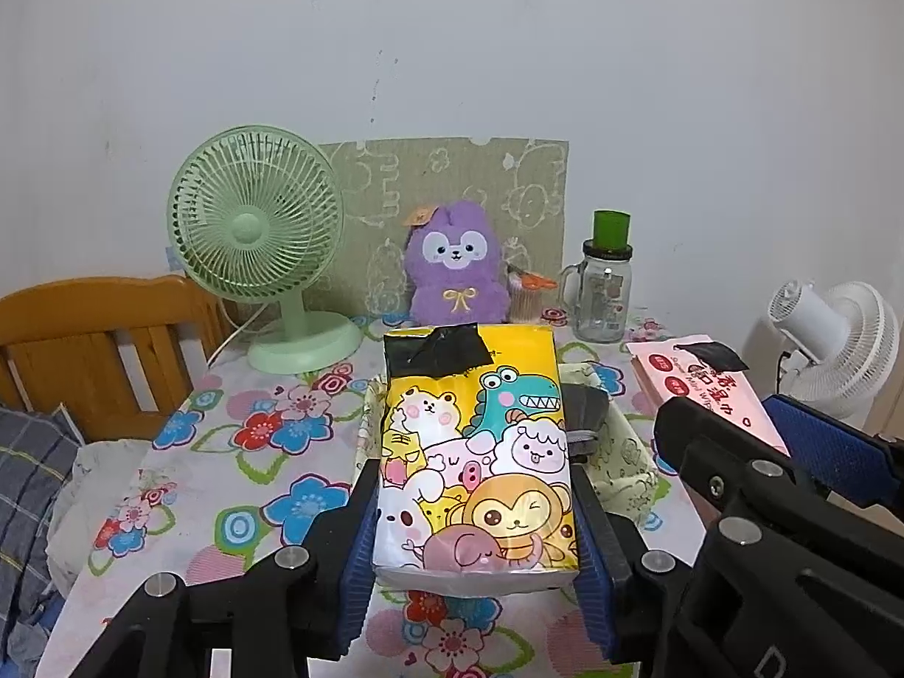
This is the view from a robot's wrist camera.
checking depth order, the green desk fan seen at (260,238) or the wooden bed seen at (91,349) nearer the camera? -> green desk fan
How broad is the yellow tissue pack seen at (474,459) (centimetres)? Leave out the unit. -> 4.6
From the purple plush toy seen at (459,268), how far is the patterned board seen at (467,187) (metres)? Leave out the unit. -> 0.154
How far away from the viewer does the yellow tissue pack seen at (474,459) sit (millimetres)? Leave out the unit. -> 108
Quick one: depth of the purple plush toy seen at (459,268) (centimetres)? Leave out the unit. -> 62.4
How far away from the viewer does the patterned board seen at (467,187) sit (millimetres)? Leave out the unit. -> 680
